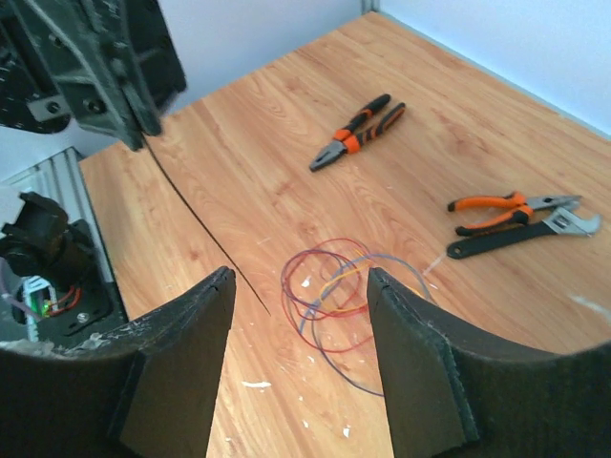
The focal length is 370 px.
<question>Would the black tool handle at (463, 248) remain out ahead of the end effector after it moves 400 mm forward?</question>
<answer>No</answer>
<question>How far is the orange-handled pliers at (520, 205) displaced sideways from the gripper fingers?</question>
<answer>289 mm to the right</answer>
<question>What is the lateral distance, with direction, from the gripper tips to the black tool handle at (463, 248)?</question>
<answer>210 mm to the right</answer>
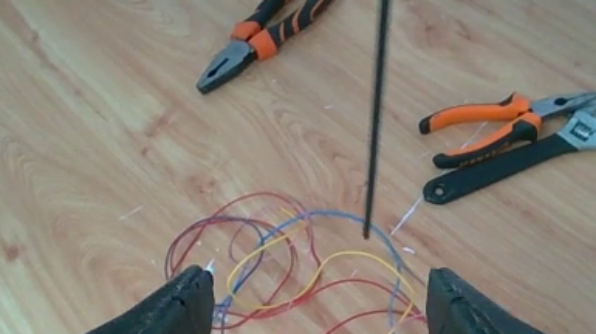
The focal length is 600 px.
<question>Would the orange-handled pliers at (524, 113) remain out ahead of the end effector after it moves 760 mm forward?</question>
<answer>No</answer>
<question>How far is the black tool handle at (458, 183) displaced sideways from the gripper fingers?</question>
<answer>118 mm to the right</answer>
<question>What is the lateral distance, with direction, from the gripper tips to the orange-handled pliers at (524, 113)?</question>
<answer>177 mm to the right</answer>
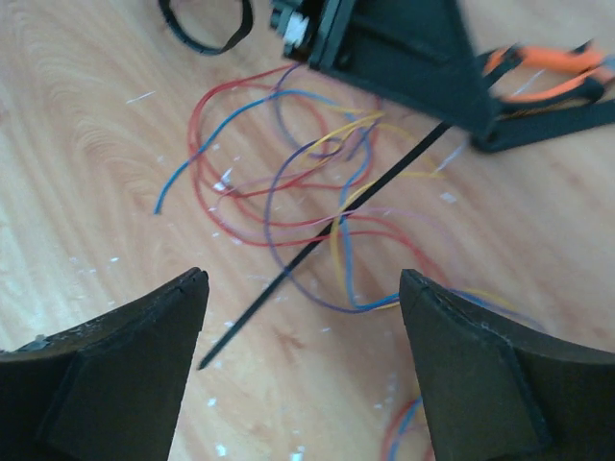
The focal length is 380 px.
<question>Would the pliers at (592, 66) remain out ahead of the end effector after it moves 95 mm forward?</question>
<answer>Yes</answer>
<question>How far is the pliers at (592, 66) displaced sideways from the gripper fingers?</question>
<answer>228 mm to the right</answer>
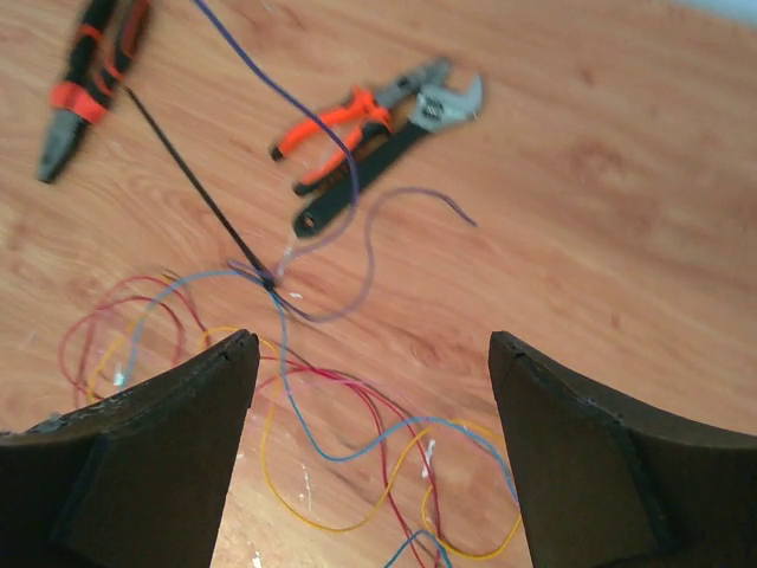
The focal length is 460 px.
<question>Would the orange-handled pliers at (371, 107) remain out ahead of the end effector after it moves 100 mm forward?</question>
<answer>Yes</answer>
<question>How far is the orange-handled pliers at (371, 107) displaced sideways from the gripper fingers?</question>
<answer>4 mm to the right</answer>
